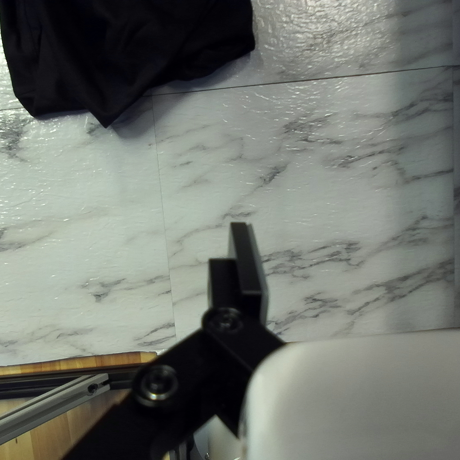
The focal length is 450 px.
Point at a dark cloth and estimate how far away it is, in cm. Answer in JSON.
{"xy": [93, 50], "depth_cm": 43.4}
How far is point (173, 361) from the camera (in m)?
0.101
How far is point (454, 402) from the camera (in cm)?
6.7
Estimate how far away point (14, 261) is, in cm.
48.0
